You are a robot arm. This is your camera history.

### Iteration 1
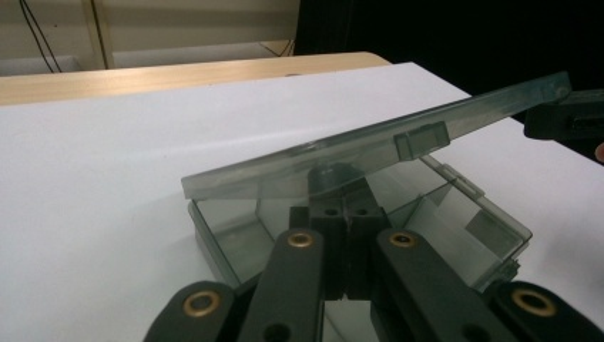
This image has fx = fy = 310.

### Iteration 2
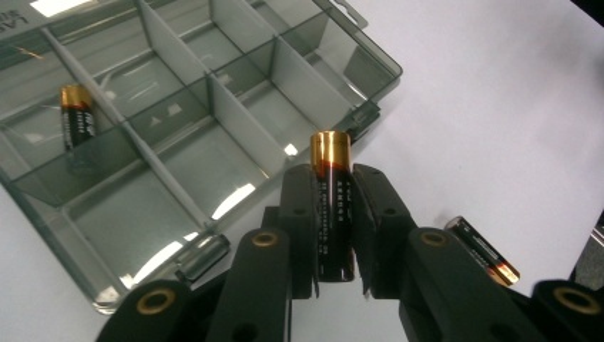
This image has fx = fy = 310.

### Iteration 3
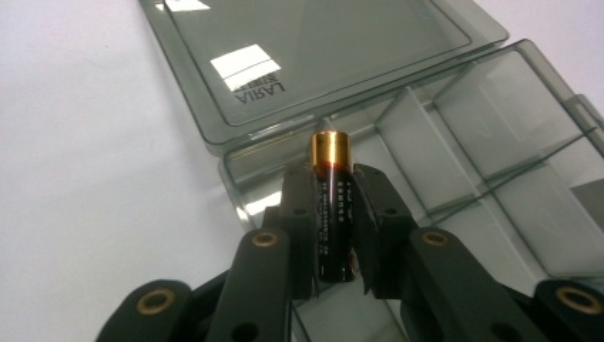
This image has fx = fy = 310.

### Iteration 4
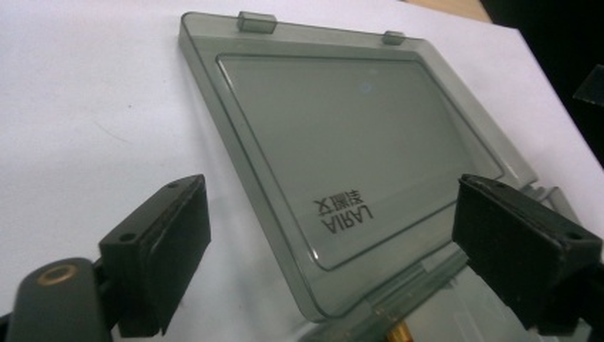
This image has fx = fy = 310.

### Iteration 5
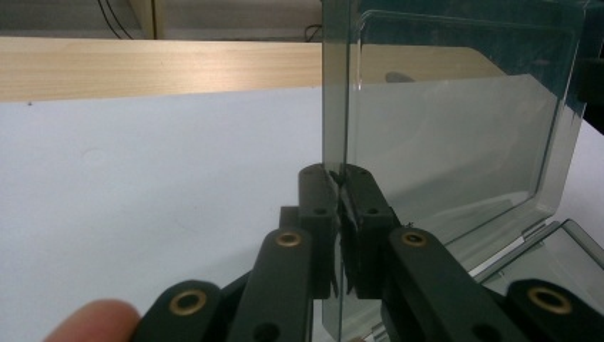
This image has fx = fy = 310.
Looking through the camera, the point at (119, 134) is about 18.9 centimetres away.
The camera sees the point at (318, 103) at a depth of 26.8 centimetres.
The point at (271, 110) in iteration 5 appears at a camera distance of 24.5 centimetres.
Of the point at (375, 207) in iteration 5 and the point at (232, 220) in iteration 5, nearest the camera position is the point at (375, 207) in iteration 5.
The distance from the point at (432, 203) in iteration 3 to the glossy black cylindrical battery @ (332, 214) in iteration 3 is 9.7 centimetres.
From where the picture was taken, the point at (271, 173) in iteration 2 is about 18.1 centimetres away.
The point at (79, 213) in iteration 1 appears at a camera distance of 20.0 centimetres.
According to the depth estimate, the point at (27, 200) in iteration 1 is 19.8 centimetres from the camera.
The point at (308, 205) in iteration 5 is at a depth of 8.3 centimetres.
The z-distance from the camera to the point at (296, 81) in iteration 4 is 16.7 centimetres.
